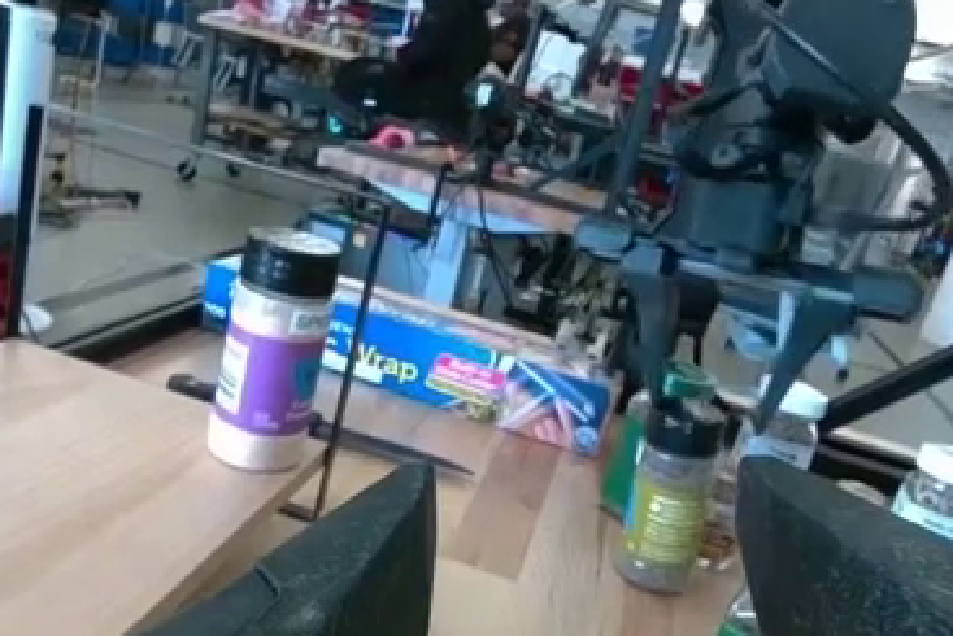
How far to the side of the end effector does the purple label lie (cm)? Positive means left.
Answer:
11.9
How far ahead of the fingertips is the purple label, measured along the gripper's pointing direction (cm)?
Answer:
26.6
